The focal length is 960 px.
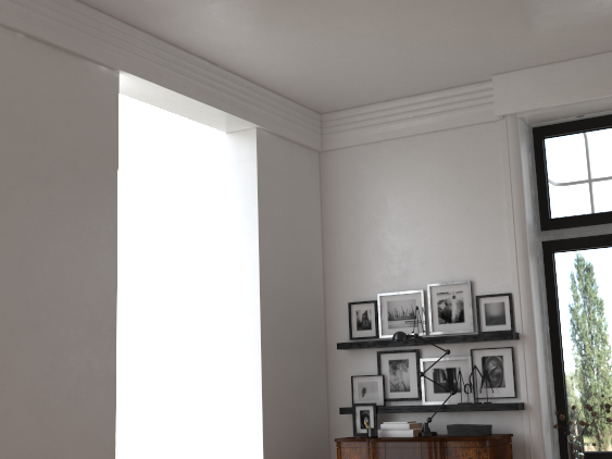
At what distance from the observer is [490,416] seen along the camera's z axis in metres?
7.47

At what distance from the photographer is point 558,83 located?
7381 millimetres

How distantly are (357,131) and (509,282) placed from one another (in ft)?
6.21

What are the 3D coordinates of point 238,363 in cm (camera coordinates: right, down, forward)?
(-52, 104, 750)

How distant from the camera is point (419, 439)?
7.00 m

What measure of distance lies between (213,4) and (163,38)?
0.69 meters

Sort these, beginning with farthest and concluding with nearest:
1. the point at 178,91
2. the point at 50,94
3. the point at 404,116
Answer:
the point at 404,116 → the point at 178,91 → the point at 50,94

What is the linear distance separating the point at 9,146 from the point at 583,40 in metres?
4.11

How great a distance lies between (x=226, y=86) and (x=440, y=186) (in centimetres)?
196

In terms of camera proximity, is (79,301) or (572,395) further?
(572,395)

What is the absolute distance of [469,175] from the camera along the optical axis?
25.6 ft

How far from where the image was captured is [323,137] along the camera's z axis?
8530 mm

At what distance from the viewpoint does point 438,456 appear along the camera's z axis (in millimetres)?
6929

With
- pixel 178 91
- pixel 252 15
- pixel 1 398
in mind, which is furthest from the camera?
pixel 178 91

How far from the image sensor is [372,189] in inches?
325

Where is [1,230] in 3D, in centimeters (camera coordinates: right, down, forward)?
(-168, 0, 532)

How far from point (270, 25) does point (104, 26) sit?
1.10 meters

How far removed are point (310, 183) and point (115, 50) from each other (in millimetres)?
2611

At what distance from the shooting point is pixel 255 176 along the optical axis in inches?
301

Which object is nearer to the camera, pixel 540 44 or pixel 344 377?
pixel 540 44

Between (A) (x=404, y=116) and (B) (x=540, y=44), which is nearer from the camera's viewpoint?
(B) (x=540, y=44)

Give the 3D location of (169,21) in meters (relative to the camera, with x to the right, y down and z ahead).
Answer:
(-0.91, -1.38, 6.36)

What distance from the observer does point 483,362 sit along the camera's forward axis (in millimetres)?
7529
